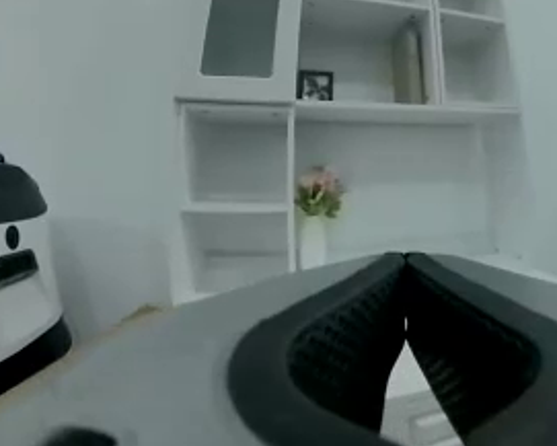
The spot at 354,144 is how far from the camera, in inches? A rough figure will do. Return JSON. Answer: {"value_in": 38}
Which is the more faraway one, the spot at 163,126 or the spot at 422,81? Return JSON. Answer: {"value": "spot at 163,126"}
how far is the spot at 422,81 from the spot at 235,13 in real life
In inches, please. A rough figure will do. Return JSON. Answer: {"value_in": 22}
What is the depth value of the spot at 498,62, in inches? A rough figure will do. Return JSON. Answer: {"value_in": 29}
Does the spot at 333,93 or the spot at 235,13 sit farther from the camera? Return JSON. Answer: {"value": "spot at 333,93"}
